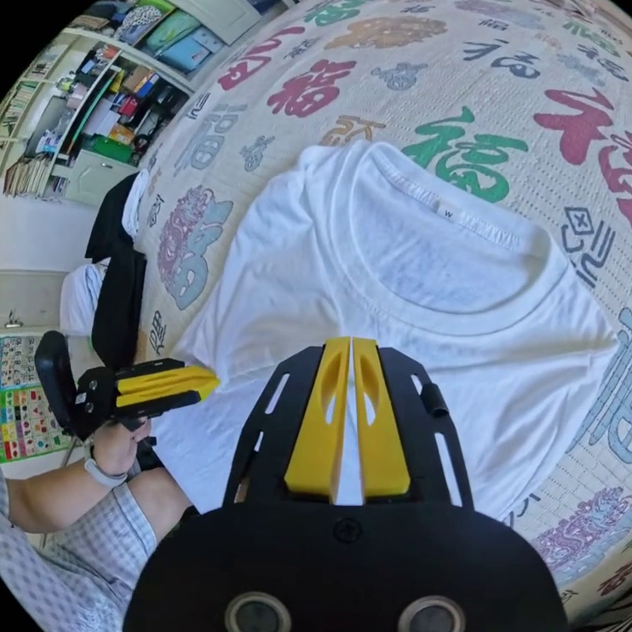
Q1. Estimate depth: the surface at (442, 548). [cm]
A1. around 3.0 cm

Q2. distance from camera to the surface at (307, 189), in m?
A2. around 0.242 m

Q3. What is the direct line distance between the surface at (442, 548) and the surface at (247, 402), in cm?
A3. around 26.7 cm

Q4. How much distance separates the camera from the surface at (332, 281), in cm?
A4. around 21.9 cm

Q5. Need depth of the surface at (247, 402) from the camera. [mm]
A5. around 268 mm

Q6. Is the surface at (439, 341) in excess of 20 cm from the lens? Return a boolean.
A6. false

